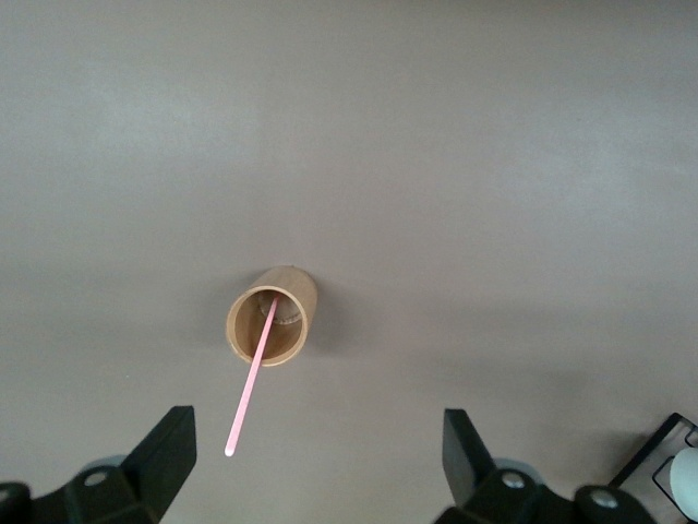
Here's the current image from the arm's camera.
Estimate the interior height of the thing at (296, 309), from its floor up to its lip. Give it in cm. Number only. 11.7
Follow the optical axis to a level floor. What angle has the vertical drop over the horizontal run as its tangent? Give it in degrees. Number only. 81
